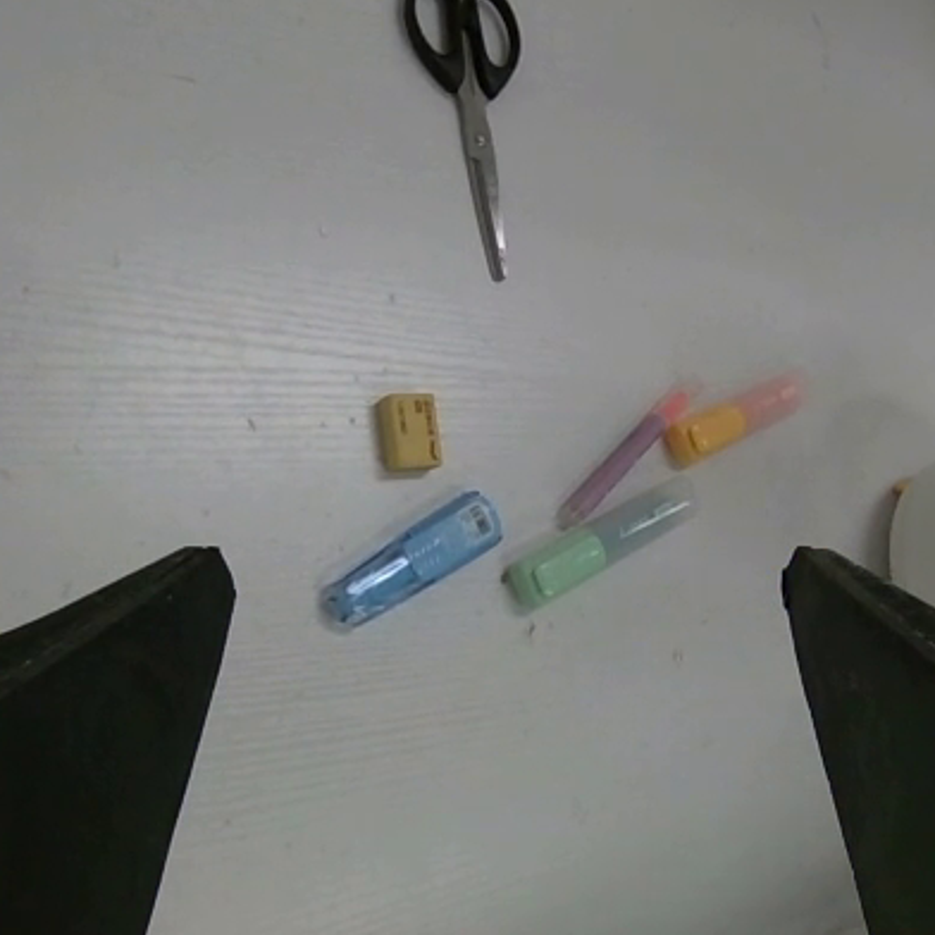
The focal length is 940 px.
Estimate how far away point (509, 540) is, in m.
0.429
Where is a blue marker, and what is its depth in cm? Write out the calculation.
Position in the image: (459, 533)
Edges: (333, 616), (494, 509)
Span in pixels = sqrt((494 - 333)^2 + (616 - 509)^2) = 193 px
True span: about 8.4 cm
Depth = focal length * true span / span in pixels = 940 * 8.4 / 193 = 40.9 cm
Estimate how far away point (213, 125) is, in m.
0.386
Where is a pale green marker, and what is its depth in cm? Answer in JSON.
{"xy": [576, 556], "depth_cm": 43.0}
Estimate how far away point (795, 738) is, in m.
0.509
